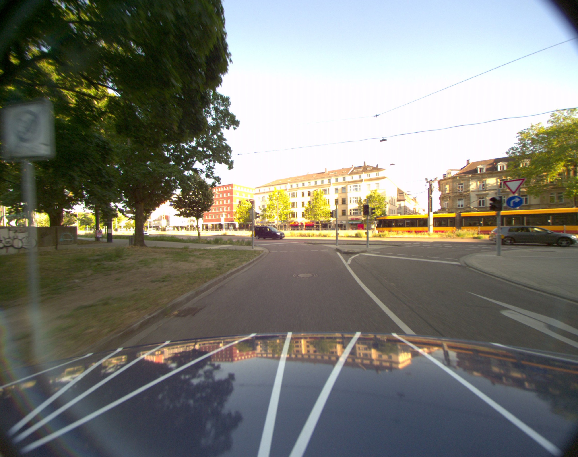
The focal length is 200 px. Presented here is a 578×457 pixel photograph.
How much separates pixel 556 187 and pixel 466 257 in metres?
52.2

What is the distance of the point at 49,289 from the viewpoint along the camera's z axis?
5284 mm

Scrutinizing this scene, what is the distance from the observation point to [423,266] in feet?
28.3

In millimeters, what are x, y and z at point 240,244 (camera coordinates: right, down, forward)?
(-4692, 1302, 19235)

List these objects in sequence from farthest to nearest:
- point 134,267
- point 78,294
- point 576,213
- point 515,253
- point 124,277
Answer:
1. point 576,213
2. point 515,253
3. point 134,267
4. point 124,277
5. point 78,294

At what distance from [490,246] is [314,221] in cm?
5120

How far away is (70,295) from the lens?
4941 mm

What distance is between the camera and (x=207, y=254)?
485 inches

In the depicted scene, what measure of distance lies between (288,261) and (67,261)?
31.5 feet

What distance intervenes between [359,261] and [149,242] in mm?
22582

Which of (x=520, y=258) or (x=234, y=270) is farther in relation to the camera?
(x=520, y=258)

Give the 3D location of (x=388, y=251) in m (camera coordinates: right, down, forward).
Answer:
(6.52, 1.35, 13.45)

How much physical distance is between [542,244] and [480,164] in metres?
47.8

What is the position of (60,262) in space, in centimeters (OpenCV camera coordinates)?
(-945, 132, 836)

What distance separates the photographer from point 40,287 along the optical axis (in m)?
5.47

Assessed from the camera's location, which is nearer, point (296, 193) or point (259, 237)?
point (259, 237)

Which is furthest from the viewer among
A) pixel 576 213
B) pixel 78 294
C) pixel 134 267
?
pixel 576 213

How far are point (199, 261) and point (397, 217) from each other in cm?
3538

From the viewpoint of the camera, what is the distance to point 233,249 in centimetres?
1573

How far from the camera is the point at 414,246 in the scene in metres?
15.9

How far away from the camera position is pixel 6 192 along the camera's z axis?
2150mm

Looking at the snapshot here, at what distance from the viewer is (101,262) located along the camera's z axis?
26.9ft
